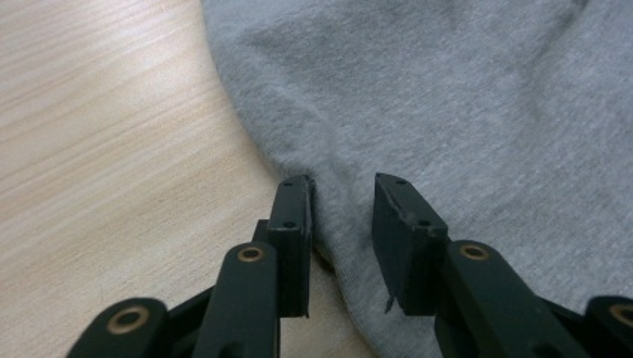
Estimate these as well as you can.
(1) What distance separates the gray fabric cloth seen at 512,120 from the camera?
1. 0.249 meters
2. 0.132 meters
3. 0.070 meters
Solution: 2. 0.132 meters
